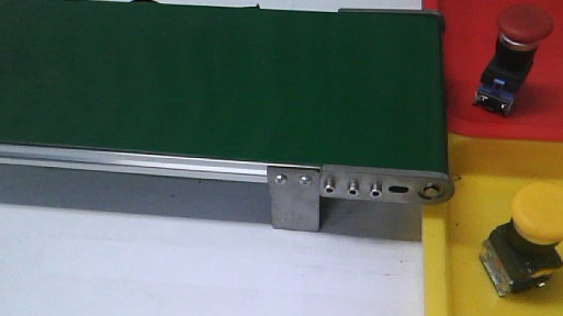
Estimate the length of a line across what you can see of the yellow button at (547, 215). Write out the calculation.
Actual size ≈ 3.6 cm
Endpoints: (547, 182), (547, 244)
Size in the image = 244 − 182 = 62 px
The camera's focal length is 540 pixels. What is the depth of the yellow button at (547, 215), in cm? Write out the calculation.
Depth = focal length × actual size / size in the image = 540 × 3.6 / 62 = 31.4 cm
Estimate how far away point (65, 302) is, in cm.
36.4
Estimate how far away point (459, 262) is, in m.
0.366
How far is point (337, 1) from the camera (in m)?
0.531
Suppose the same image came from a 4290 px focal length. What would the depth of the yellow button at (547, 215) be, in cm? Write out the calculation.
Depth = focal length × actual size / size in the image = 4290 × 3.6 / 62 = 249.1 cm
